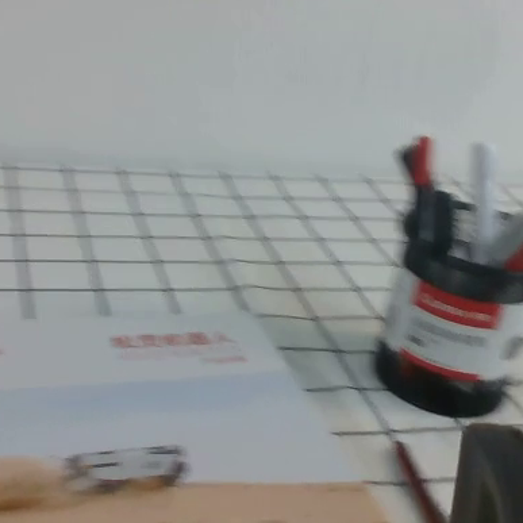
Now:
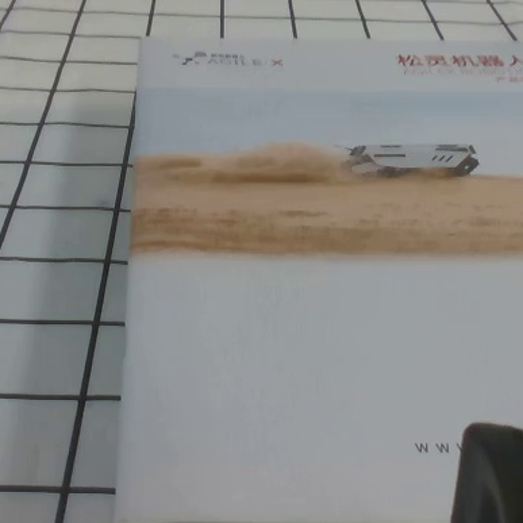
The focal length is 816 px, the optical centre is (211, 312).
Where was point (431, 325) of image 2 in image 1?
out of view
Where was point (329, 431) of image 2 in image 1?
out of view
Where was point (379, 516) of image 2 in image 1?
out of view
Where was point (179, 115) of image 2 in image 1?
out of view
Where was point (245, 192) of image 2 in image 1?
out of view
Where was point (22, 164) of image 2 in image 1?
out of view
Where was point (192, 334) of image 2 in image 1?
out of view
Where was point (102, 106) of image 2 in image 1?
out of view
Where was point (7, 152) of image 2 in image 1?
out of view
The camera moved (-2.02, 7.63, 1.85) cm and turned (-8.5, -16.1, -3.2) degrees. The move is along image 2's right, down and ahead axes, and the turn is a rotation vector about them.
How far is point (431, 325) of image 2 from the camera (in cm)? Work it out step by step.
Match in image 1: out of view, so can't triangulate
Depth: about 25.6 cm
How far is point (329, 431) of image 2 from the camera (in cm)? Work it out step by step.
Match in image 1: out of view, so can't triangulate
Depth: about 22.4 cm
